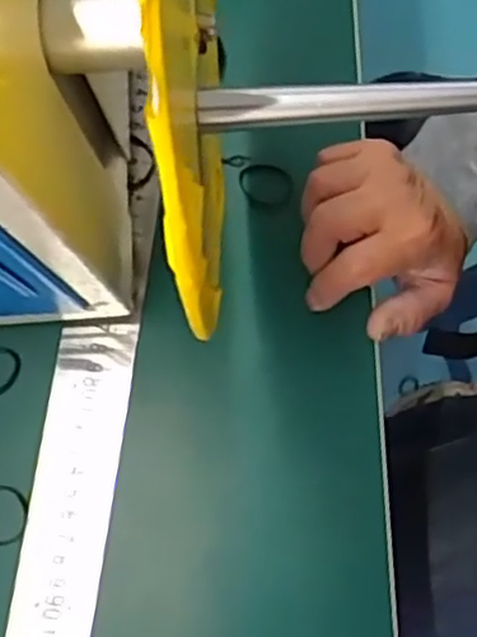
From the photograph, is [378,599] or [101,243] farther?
[378,599]

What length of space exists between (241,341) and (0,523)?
0.140m

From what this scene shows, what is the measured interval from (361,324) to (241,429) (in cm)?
8.0

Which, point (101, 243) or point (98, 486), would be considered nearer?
point (101, 243)

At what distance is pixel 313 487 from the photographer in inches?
15.48

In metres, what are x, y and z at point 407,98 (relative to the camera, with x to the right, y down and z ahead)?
(0.053, -0.069, 0.234)

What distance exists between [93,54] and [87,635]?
10.23 inches

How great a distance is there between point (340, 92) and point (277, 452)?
21.0cm

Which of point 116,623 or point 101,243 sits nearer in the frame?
point 101,243

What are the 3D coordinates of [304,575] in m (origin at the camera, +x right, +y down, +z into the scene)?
(0.033, 0.124, 0.386)

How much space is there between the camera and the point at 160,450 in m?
0.388

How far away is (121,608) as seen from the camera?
375 millimetres

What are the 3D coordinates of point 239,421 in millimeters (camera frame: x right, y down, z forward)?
(1, 51, 392)

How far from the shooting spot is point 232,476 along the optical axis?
0.392 metres

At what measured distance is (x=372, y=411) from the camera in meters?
0.393

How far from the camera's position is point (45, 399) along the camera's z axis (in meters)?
0.389

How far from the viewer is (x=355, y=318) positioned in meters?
0.387

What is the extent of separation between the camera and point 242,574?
0.386 metres

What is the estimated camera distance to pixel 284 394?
0.393 metres

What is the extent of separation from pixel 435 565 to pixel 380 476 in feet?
0.556

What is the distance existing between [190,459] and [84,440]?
0.169 ft
